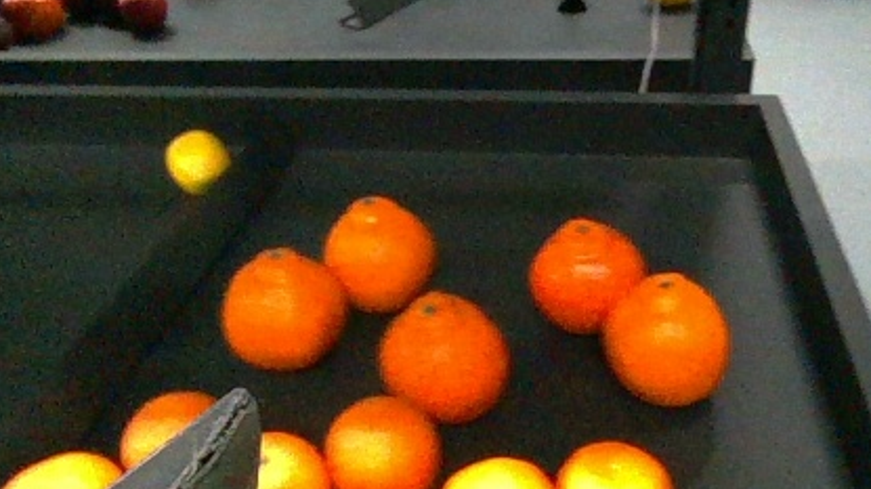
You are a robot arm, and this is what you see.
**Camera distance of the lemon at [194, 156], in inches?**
Somewhere near 35.4in.

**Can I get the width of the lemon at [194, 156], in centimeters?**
roughly 6.5cm

